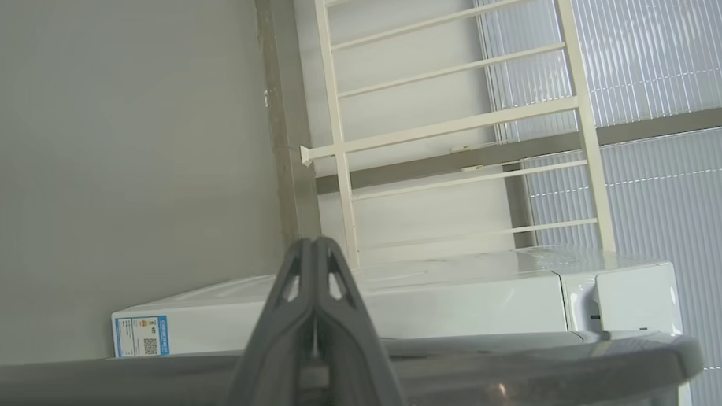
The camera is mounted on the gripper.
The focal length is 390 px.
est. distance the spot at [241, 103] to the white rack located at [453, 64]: 0.640m
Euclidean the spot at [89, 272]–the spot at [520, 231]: 1.032m
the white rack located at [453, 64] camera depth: 1.136m
